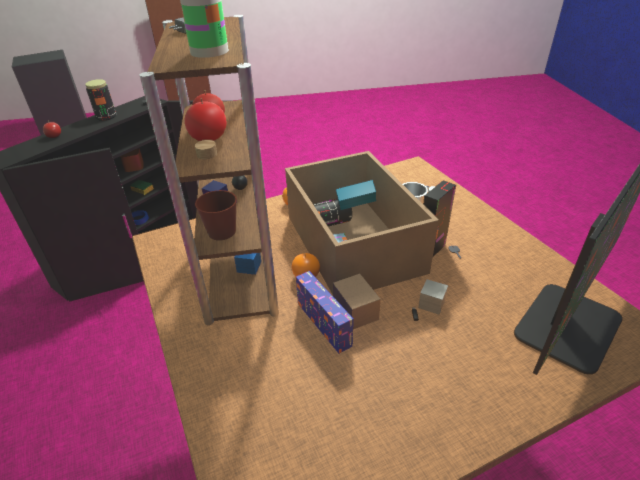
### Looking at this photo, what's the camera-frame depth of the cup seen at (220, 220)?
95.7 centimeters

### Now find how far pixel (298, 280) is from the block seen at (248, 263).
17.8 centimeters

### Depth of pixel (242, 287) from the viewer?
115.5 centimeters

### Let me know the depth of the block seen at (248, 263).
117.1 centimeters

